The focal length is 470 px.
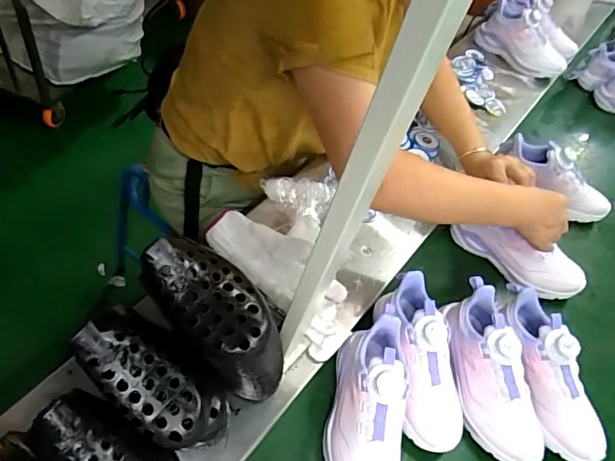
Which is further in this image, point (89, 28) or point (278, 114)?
point (89, 28)

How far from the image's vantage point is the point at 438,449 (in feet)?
1.96

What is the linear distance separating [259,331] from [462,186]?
1.057 ft

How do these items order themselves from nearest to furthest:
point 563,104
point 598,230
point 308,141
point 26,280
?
point 308,141
point 598,230
point 563,104
point 26,280

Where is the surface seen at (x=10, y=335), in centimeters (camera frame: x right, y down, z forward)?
(-93.2, 33.0, 138.6)

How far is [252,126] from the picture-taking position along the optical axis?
77.4cm

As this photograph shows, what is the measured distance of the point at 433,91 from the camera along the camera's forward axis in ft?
2.83

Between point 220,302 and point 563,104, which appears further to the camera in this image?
point 563,104

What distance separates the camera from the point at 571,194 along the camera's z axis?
2.907ft

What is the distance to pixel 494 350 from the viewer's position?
0.62 meters

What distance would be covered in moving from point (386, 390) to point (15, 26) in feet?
6.17

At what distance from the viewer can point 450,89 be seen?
84.9 centimetres

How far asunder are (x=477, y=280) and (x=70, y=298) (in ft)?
4.29

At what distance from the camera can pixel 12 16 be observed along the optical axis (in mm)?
1627

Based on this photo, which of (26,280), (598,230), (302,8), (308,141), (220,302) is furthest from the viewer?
(26,280)

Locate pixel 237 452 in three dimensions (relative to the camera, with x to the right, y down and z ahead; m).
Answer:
(-0.084, 0.262, 0.548)

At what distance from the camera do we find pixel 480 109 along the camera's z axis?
1047 mm

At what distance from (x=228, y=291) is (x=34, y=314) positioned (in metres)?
1.29

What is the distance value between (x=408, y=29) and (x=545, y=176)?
719mm

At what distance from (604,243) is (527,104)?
1.111ft

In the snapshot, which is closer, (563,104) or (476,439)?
(476,439)

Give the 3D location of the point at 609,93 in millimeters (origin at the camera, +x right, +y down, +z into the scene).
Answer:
(673, -309, 1146)

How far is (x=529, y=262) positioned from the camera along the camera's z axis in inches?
31.17
